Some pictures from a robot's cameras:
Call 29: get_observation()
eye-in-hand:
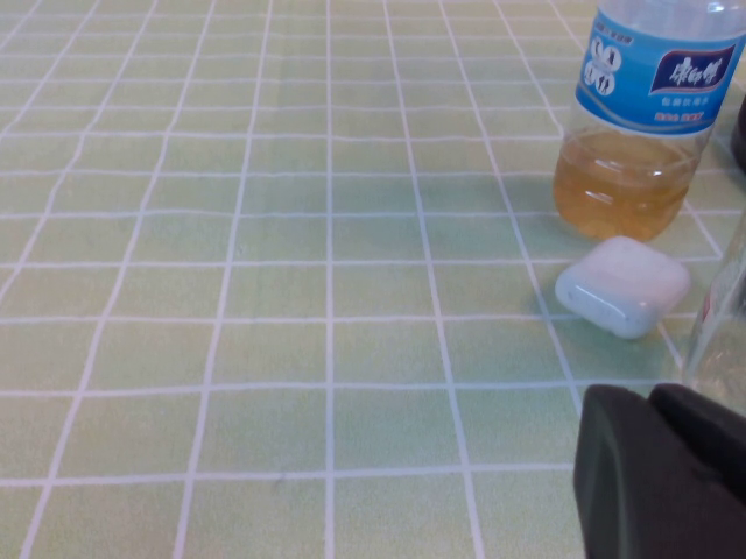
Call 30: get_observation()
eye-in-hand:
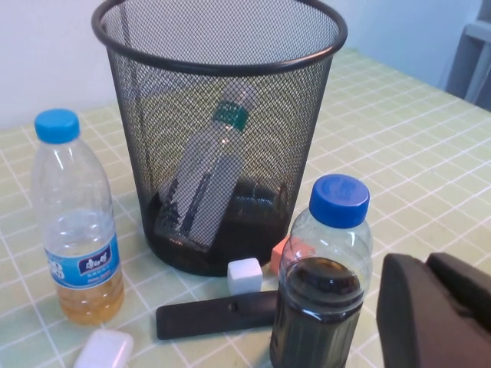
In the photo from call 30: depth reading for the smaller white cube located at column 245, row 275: 48.6 centimeters
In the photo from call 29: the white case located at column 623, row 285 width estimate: 4.2 centimeters
